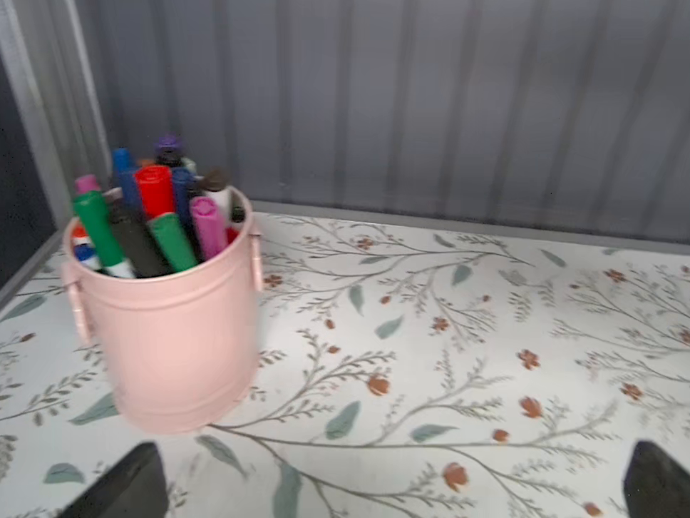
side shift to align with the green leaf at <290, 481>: 59 millimeters to the left
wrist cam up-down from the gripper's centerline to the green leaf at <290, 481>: 176 millimeters down
